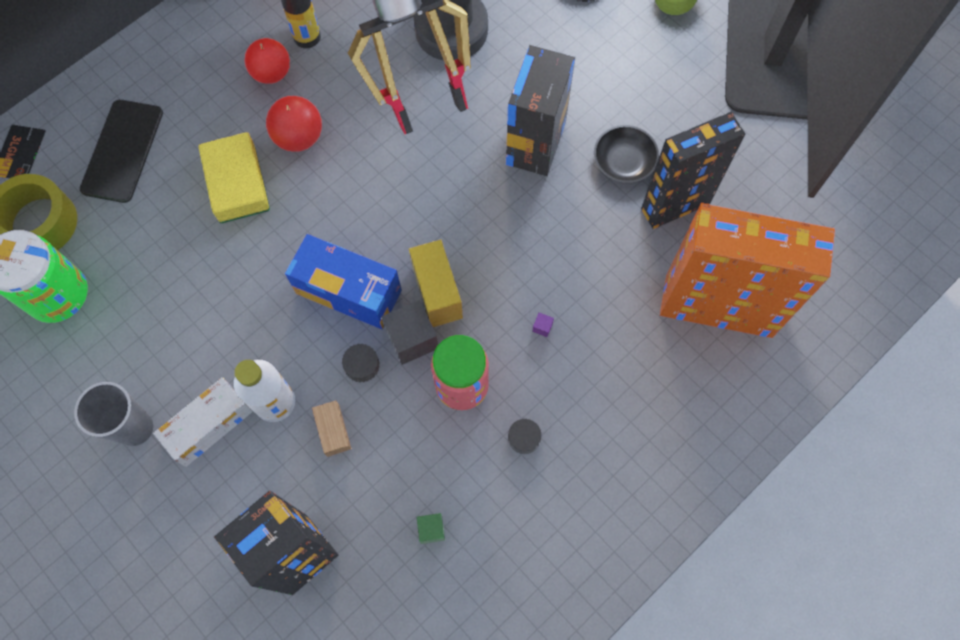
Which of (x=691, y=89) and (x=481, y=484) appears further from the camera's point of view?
(x=691, y=89)

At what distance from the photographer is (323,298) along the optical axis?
1201 mm

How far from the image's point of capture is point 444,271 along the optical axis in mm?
1178

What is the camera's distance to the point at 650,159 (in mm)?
1293

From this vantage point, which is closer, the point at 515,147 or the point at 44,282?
the point at 44,282

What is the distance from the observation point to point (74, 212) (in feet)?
4.18

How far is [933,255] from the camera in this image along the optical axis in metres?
1.25

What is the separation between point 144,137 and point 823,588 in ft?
4.88

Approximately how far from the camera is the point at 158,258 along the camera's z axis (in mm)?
1260

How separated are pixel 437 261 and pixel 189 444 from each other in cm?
38.8

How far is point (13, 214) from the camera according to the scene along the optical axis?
1277 millimetres

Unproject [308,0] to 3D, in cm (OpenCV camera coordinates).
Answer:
(-24.5, -45.6, 129.1)

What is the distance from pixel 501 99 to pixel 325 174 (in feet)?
0.93

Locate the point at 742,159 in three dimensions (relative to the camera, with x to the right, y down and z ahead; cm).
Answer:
(37.8, -23.1, 130.2)

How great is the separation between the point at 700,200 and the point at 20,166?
97.3cm

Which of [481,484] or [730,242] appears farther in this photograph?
[481,484]

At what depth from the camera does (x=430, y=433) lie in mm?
1174
